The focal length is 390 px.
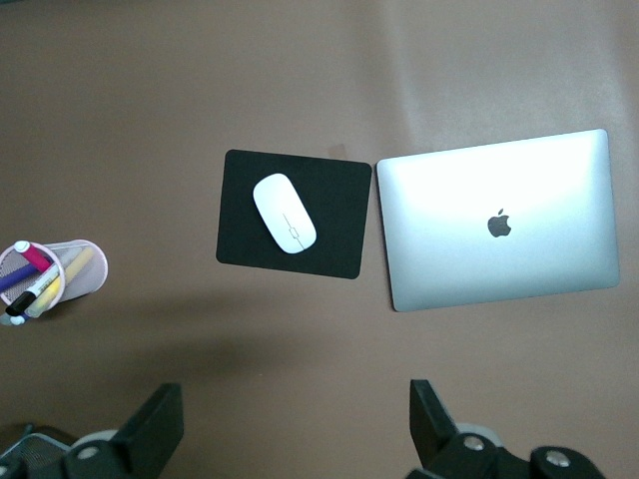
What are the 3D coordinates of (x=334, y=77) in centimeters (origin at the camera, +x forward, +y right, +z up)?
(52.5, 1.7, 22.7)

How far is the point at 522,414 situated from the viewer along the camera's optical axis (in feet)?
1.759

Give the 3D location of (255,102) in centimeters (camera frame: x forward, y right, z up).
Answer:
(53.5, -9.4, 19.6)

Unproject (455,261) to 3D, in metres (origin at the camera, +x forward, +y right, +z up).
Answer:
(0.523, 0.180, -0.025)

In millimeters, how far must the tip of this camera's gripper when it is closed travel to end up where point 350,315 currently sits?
386

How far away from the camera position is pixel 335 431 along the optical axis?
1.830 feet

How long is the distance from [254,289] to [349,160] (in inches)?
8.92

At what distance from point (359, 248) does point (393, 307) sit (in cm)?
9.5

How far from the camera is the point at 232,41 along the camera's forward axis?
532 mm

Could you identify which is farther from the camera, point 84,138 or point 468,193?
point 84,138

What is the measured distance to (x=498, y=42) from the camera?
506mm

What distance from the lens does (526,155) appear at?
50.8 centimetres

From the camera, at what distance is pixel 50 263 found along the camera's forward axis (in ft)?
1.623

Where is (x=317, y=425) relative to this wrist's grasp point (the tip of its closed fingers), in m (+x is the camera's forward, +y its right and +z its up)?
(0.395, 0.002, -0.202)

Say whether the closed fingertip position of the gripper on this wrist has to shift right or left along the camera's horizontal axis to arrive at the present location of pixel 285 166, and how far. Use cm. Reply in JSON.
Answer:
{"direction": "left", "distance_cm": 4.2}

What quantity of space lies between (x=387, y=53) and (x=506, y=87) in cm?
16.4

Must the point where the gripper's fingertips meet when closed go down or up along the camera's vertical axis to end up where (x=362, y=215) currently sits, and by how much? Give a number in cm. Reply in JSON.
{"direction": "up", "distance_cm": 10.2}

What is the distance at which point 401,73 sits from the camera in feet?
1.700

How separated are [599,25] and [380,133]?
0.309 meters

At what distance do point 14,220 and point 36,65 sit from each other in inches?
8.96

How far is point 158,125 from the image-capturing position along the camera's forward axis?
1.794 ft

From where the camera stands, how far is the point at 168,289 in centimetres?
56.2

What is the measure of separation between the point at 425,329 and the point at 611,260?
0.854 feet

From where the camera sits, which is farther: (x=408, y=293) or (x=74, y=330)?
(x=74, y=330)

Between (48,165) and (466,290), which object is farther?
(48,165)
